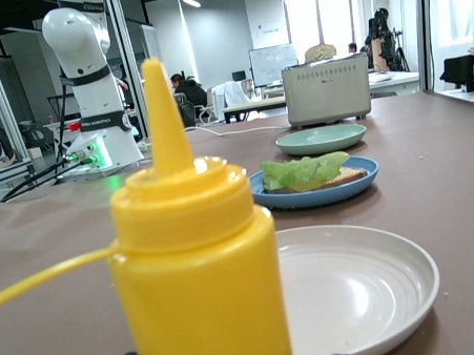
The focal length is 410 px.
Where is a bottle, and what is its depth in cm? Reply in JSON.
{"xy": [208, 326], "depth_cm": 10.1}
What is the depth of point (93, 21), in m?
1.00
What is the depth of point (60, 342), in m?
0.33
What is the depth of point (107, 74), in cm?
105.5
